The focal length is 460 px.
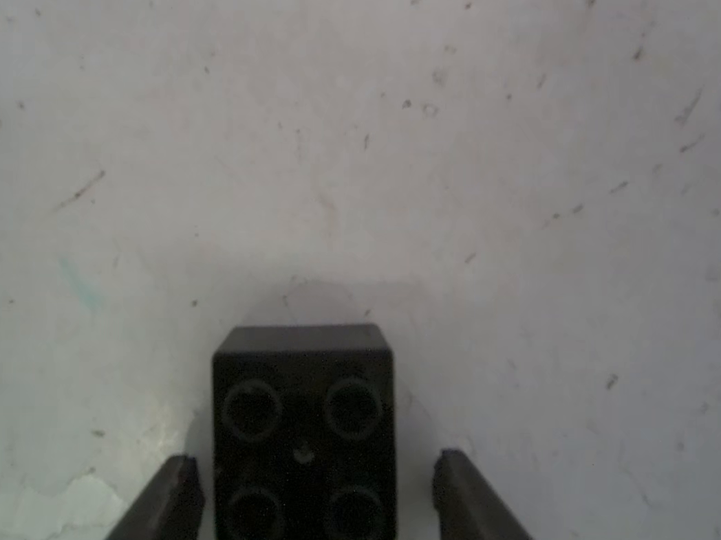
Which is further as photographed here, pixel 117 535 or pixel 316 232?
pixel 316 232

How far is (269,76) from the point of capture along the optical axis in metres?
0.09

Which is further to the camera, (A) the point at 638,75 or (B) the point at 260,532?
(A) the point at 638,75

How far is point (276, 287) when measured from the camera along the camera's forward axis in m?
0.10

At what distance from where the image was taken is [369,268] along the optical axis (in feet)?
0.33

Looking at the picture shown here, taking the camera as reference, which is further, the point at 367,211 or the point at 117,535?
the point at 367,211

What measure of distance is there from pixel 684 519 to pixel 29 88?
164 millimetres

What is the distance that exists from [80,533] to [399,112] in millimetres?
108

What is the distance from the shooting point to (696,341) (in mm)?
109

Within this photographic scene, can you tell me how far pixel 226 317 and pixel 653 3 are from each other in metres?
0.11

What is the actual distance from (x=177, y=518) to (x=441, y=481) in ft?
0.17

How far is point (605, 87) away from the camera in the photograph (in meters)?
0.10

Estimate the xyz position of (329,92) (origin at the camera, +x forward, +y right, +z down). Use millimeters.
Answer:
(95, -7, -35)

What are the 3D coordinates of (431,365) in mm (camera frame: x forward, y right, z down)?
(104, 14, 18)

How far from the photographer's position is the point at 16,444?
0.315 feet

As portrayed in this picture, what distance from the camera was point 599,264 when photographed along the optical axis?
105mm

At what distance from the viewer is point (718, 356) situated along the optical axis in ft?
0.36

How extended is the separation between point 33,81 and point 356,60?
6.9cm

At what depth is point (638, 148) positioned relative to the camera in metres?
0.10

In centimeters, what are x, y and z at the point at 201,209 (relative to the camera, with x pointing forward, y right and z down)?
(9.5, -3.4, -1.2)
